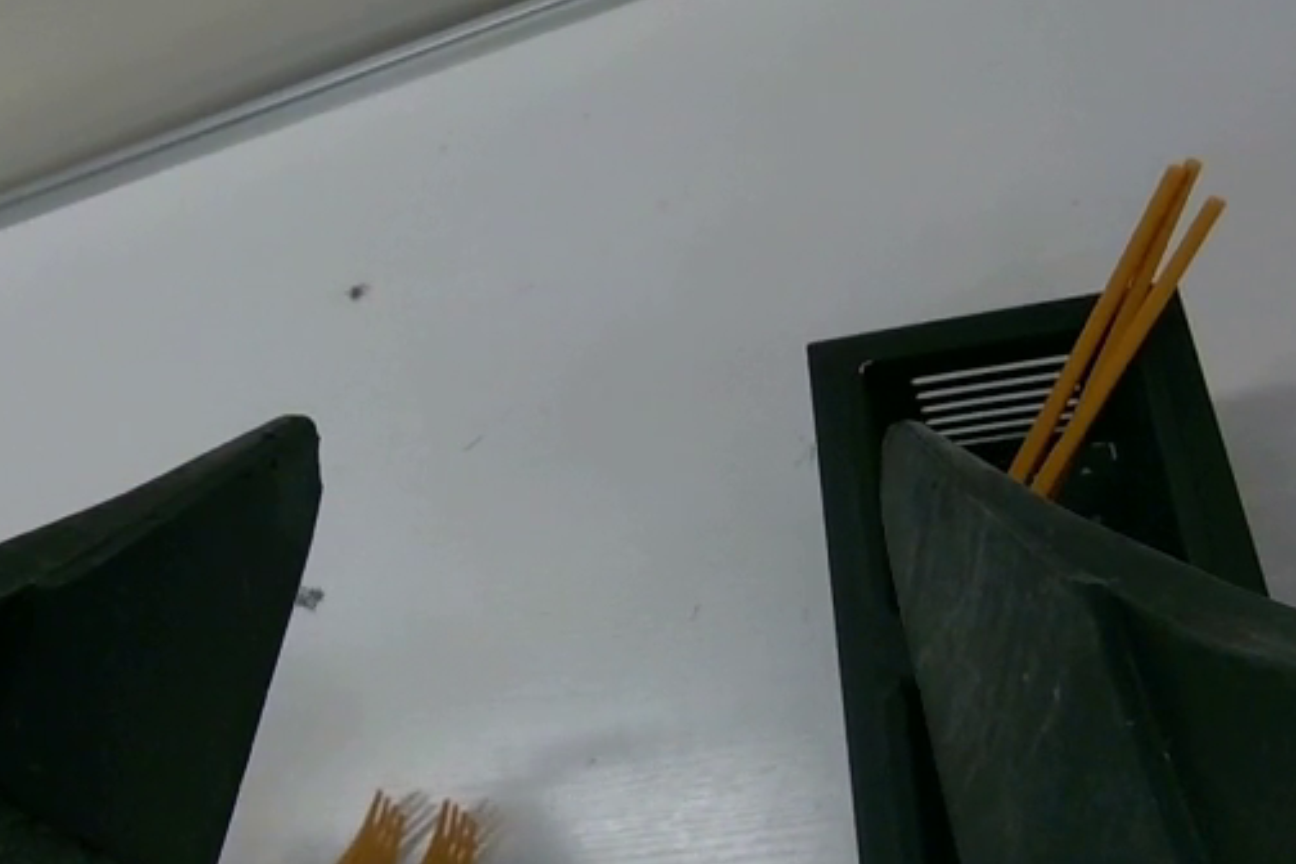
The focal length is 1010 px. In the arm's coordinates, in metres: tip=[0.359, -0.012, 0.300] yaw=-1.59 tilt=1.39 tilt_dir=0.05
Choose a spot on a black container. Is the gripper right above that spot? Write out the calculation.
Black container: pixel (1153, 474)
Spot straight below the gripper: (892, 705)
Error right in the picture ≈ 0.093 m
Error up in the picture ≈ 0.041 m
Picture right, in the arm's axes = (cos(yaw), sin(yaw)) = (cos(-1.59), sin(-1.59)) = (-0.019, -1.000)
Picture up, in the arm's axes = (-sin(yaw), cos(yaw)) = (1.000, -0.019)
Move = error right × picture right + error up × picture up = 0.093 × (-0.019, -1.000) + 0.041 × (1.000, -0.019) = (0.039, -0.094) m
Goal = tip + move = (0.359, -0.012) + (0.039, -0.094) = (0.398, -0.106) m
Distance to move = √(0.039² + (-0.094)²) = 0.102 m
Lined up (within 0.02 m)? 0.102 ≥ 0.02, so no
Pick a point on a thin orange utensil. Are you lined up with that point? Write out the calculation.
Thin orange utensil: pixel (1163, 201)
Spot straight below the gripper: (892, 705)
Error right in the picture ≈ 0.105 m
Error up in the picture ≈ 0.096 m
Picture right, in the arm's axes = (cos(yaw), sin(yaw)) = (cos(-1.59), sin(-1.59)) = (-0.019, -1.000)
Picture up, in the arm's axes = (-sin(yaw), cos(yaw)) = (1.000, -0.019)
Move = error right × picture right + error up × picture up = 0.105 × (-0.019, -1.000) + 0.096 × (1.000, -0.019) = (0.094, -0.107) m
Goal = tip + move = (0.359, -0.012) + (0.094, -0.107) = (0.453, -0.119) m
Distance to move = √(0.094² + (-0.107)²) = 0.142 m
Lined up (within 0.02 m)? 0.142 ≥ 0.02, so no
